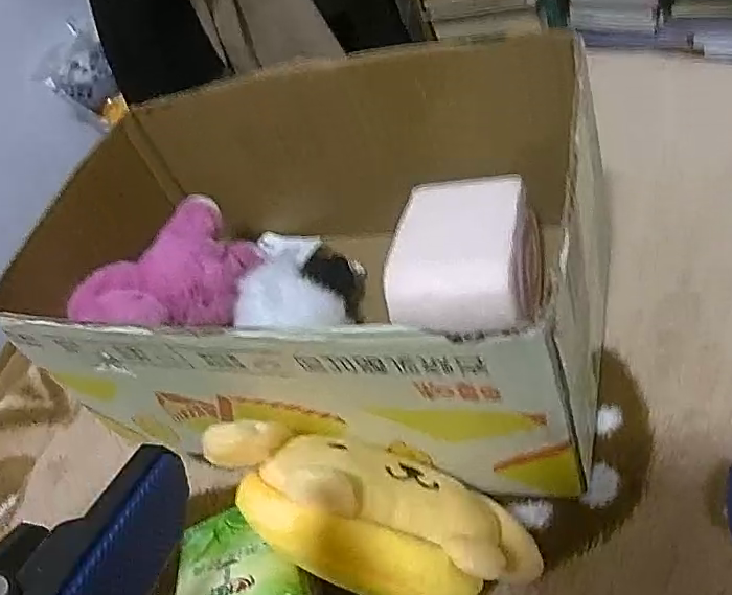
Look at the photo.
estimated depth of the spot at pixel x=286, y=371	19.5cm
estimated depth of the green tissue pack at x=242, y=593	19.7cm
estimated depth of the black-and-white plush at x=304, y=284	29.2cm
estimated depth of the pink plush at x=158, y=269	30.1cm
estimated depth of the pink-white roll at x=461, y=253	24.3cm
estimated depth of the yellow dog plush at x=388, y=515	19.2cm
